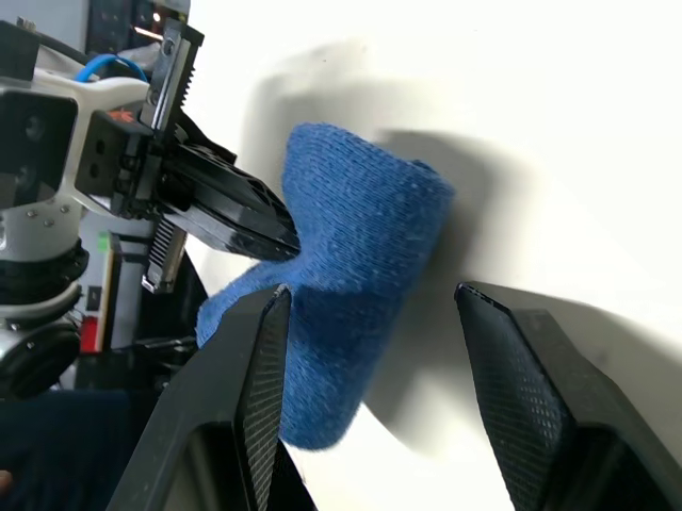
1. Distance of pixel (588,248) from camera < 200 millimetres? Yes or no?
yes
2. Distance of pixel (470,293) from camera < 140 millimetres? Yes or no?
yes
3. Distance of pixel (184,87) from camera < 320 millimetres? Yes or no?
yes
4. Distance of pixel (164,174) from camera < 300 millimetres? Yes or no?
yes
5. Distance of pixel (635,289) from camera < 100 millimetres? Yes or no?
yes
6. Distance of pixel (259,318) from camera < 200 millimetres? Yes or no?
yes
